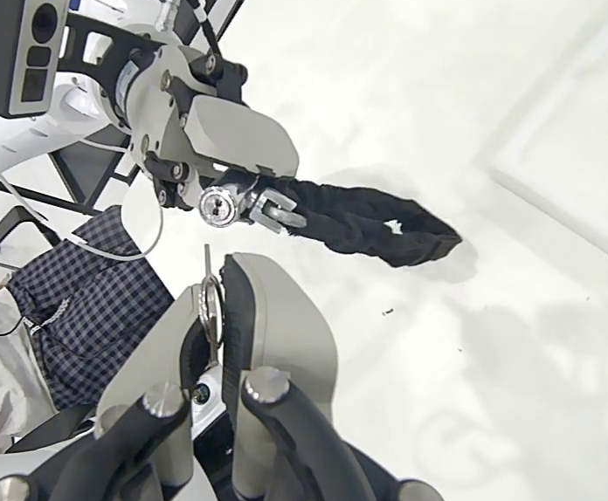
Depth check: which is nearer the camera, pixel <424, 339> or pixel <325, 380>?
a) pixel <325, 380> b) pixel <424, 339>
a
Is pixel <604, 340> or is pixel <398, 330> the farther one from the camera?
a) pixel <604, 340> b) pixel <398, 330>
b
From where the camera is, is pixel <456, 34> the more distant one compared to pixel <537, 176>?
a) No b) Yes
b
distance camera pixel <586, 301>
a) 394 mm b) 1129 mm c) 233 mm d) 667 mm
a
